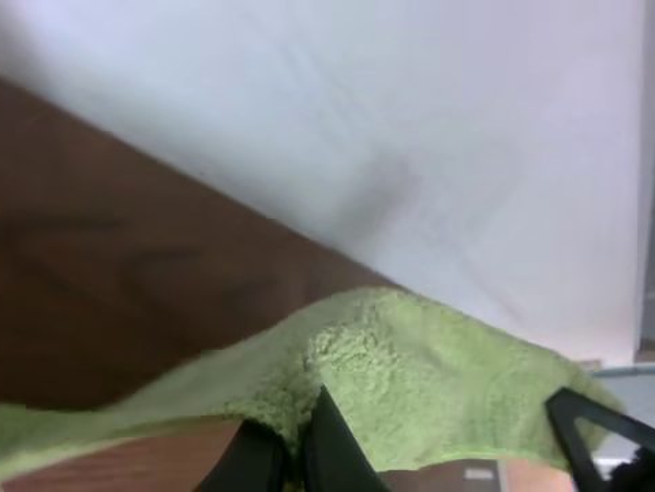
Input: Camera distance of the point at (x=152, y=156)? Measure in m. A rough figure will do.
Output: 0.37
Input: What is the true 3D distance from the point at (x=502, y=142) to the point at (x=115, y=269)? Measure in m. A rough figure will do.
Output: 0.37
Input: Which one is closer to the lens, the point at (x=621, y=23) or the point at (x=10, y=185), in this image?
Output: point at (x=10, y=185)
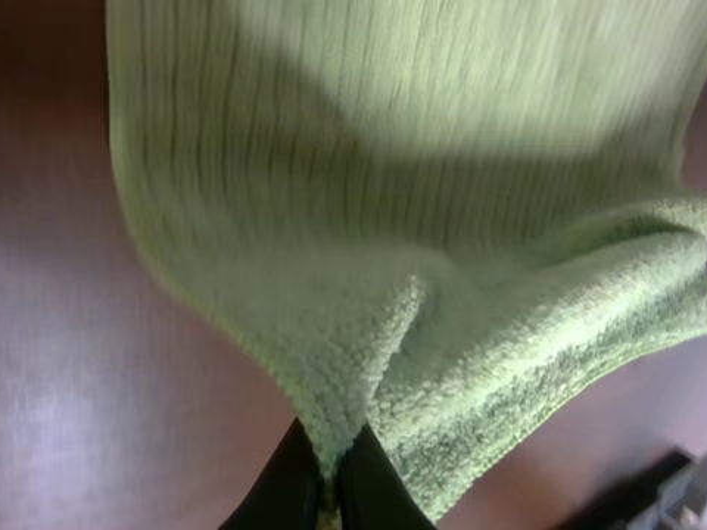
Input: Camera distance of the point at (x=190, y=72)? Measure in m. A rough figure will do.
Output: 0.12
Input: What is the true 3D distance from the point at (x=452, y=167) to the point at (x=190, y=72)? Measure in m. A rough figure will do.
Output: 0.10
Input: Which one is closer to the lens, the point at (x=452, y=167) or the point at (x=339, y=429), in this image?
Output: point at (x=339, y=429)
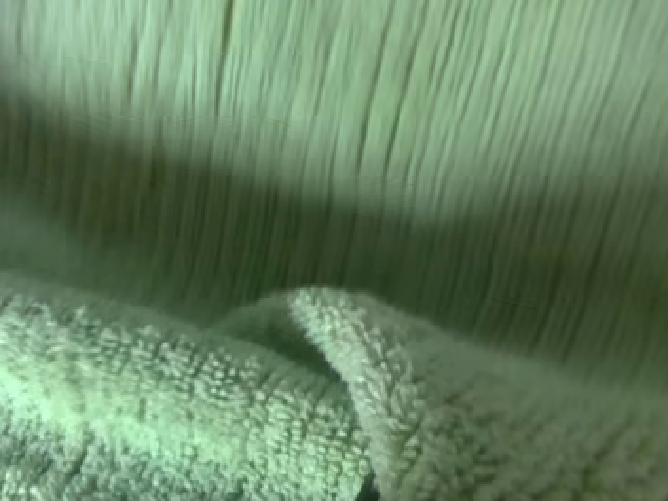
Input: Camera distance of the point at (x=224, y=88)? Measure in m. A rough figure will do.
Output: 0.16
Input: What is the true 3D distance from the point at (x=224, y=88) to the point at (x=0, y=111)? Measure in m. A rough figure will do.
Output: 0.08
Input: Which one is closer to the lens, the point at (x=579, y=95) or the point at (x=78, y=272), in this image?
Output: point at (x=579, y=95)
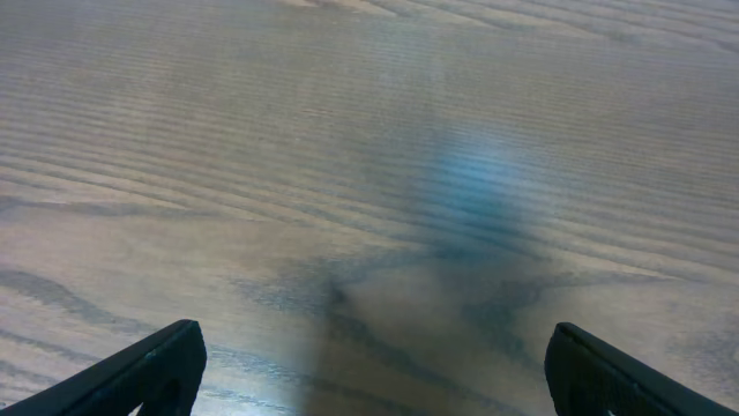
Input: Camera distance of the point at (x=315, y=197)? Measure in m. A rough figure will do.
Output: 0.22
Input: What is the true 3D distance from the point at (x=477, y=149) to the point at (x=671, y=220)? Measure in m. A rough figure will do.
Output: 0.12
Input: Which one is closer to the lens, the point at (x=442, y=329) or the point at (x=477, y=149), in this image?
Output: point at (x=442, y=329)
